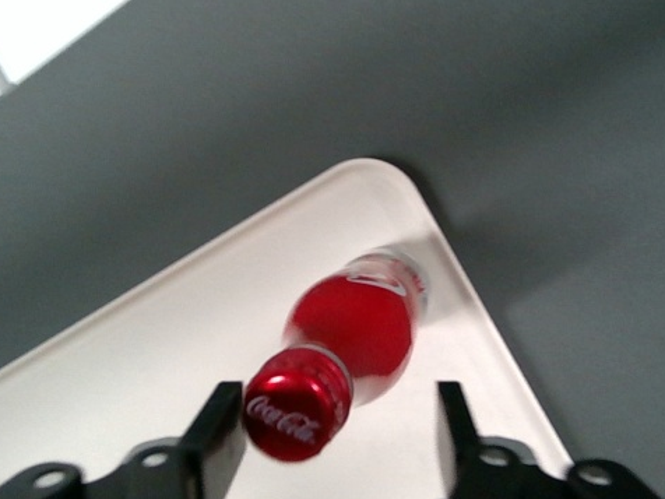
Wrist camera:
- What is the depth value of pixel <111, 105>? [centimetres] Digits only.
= 35.1
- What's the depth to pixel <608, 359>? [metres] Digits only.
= 0.300
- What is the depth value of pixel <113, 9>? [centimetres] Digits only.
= 34.6
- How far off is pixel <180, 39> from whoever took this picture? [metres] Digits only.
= 0.337
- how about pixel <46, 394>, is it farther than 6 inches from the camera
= Yes
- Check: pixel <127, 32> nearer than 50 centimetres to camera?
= Yes
